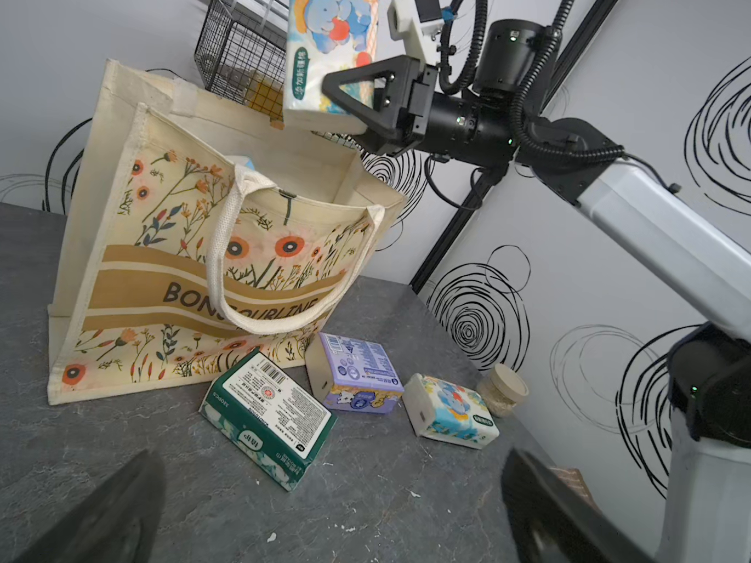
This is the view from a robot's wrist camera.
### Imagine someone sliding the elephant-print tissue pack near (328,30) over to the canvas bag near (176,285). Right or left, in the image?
left

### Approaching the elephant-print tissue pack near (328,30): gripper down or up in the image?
up

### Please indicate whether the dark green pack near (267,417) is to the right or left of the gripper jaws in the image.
left

